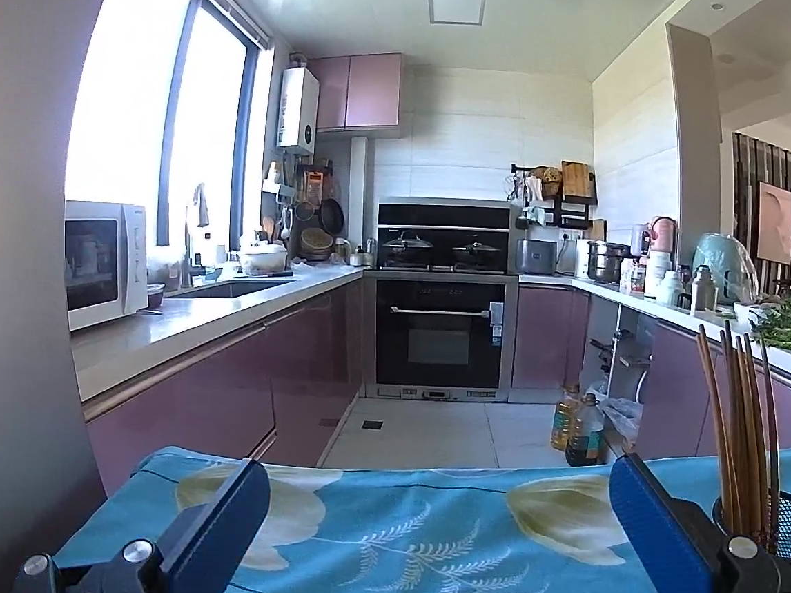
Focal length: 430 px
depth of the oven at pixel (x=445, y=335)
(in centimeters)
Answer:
251.3
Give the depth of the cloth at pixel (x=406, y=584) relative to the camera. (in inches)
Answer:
10.7
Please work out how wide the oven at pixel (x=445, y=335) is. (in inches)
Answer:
34.2
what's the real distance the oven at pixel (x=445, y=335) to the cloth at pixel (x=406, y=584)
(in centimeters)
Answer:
225.1
